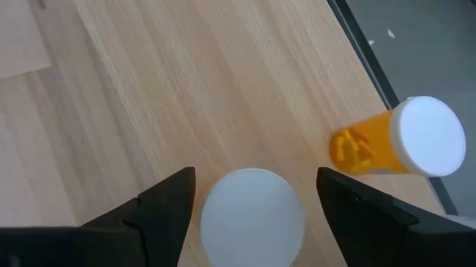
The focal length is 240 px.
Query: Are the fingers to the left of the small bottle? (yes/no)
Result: yes
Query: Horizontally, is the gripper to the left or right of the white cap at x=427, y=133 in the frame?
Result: left
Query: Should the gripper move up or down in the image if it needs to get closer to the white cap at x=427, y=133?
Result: up
